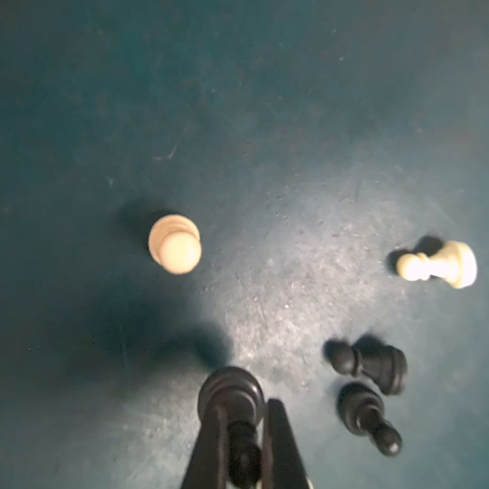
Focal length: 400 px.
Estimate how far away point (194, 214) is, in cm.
13.1
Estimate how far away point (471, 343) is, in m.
0.155
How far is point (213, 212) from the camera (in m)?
0.132
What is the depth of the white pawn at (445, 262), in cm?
14.4
